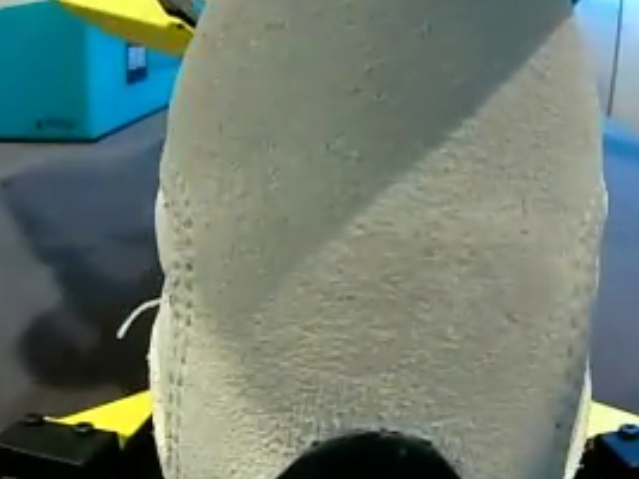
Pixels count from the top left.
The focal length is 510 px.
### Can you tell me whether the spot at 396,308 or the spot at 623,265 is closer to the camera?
The spot at 396,308.

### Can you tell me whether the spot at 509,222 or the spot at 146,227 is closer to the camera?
The spot at 509,222.

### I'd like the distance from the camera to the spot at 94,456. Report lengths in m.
0.075 meters.

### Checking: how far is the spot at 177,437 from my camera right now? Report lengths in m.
0.070 meters.

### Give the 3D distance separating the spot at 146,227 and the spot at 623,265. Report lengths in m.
0.266 meters.

